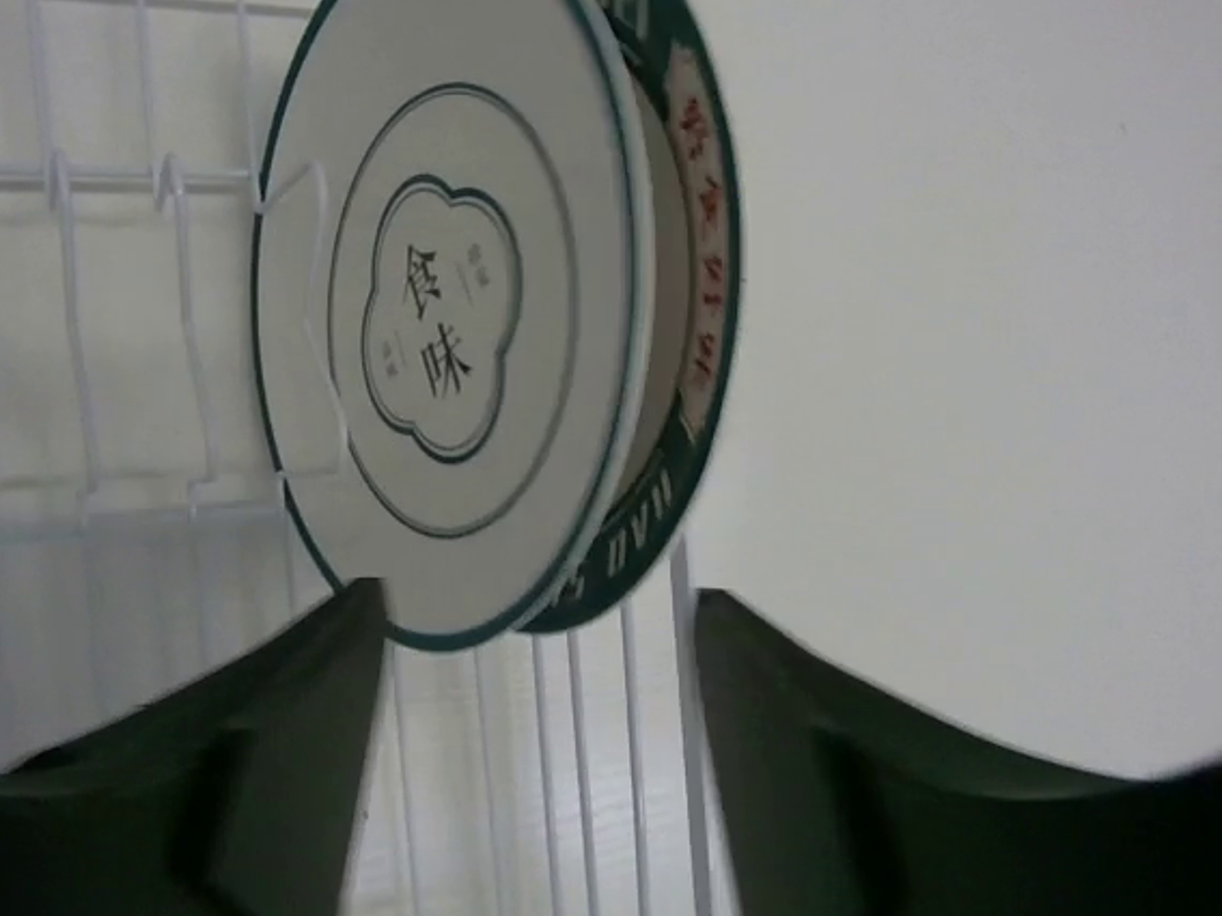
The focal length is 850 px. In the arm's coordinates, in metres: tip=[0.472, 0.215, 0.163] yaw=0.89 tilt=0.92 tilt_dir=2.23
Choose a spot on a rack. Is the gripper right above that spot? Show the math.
Rack: pixel (26, 598)
Where the gripper would land: (473, 585)
Error right in the picture ≈ -0.122 m
Error up in the picture ≈ -0.011 m
Picture right, in the arm's axes = (cos(yaw), sin(yaw)) = (cos(0.89), sin(0.89)) = (0.629, 0.777)
Picture up, in the arm's axes = (-sin(yaw), cos(yaw)) = (-0.777, 0.629)
Move = error right × picture right + error up × picture up = -0.122 × (0.629, 0.777) + (-0.011) × (-0.777, 0.629) = (-0.068, -0.102) m
Goal = tip + move = (0.472, 0.215) + (-0.068, -0.102) = (0.404, 0.113) m
Distance to move = √((-0.068)² + (-0.102)²) = 0.123 m
Lined up (within 0.02 m)? 0.123 ≥ 0.02, so no
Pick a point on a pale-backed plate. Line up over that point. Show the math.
Pale-backed plate: pixel (457, 91)
Where the gripper would land: (473, 585)
Error right in the picture ≈ -0.005 m
Error up in the picture ≈ 0.112 m
Picture right, in the arm's axes = (cos(yaw), sin(yaw)) = (cos(0.89), sin(0.89)) = (0.629, 0.777)
Picture up, in the arm's axes = (-sin(yaw), cos(yaw)) = (-0.777, 0.629)
Move = error right × picture right + error up × picture up = -0.005 × (0.629, 0.777) + 0.112 × (-0.777, 0.629) = (-0.090, 0.067) m
Goal = tip + move = (0.472, 0.215) + (-0.090, 0.067) = (0.382, 0.282) m
Distance to move = √((-0.090)² + 0.067²) = 0.112 m
Already lined up (within 0.02 m)? 0.112 ≥ 0.02, so no
